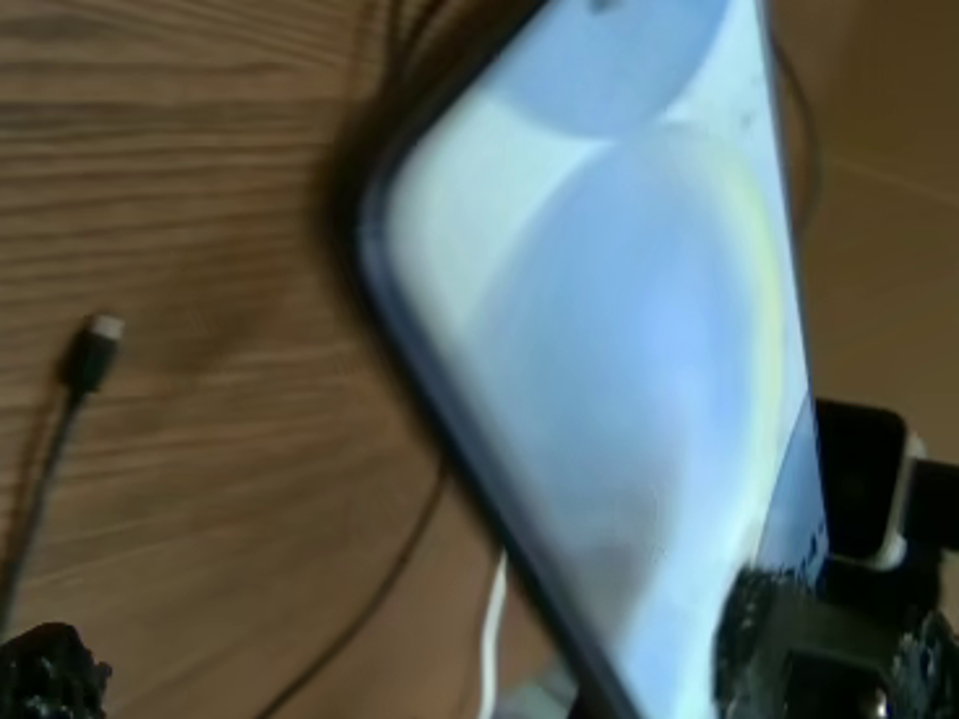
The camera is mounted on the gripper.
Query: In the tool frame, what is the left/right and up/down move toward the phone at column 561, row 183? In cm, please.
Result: Aligning the claw with the phone at column 561, row 183 in the end effector's frame takes 0.8 cm to the right and 4.8 cm up.
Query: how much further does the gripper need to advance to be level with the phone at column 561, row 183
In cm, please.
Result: The approach-axis offset between the TCP and the phone at column 561, row 183 is 2.7 cm.
